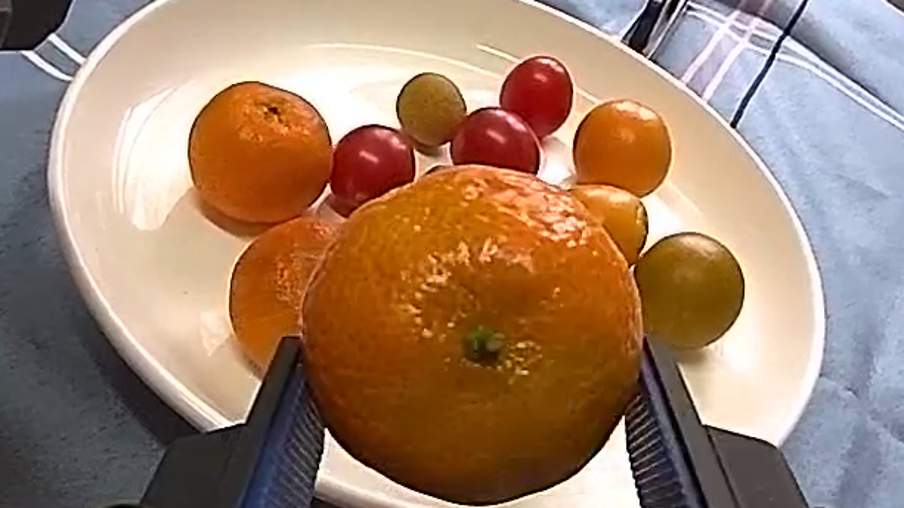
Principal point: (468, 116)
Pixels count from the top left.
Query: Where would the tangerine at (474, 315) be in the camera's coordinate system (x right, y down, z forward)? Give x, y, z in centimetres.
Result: (0.0, 2.1, 10.0)
